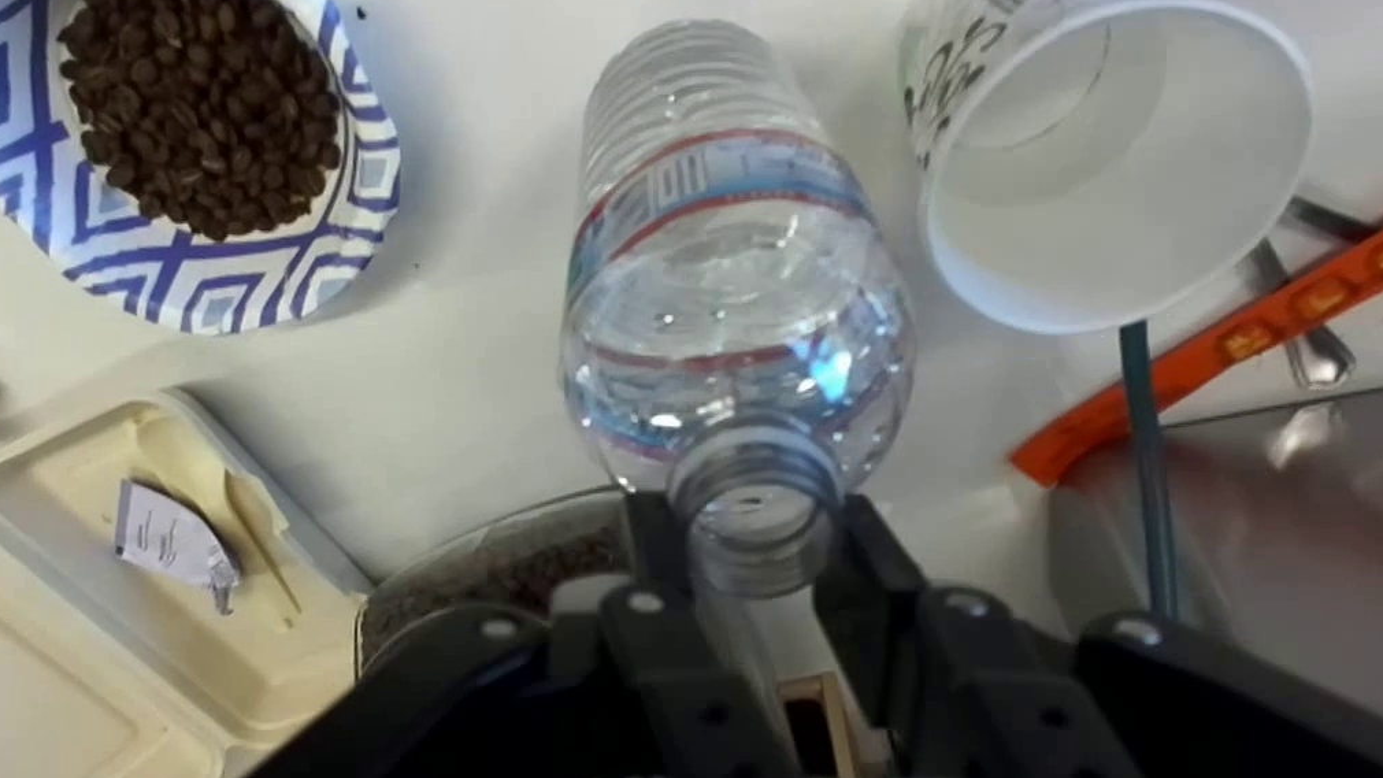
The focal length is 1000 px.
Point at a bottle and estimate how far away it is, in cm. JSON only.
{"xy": [738, 328], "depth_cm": 17.1}
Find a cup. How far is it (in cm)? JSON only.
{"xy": [1109, 97], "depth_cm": 31.5}
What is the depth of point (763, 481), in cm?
15.5
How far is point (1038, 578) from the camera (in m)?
0.50
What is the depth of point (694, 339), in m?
0.17
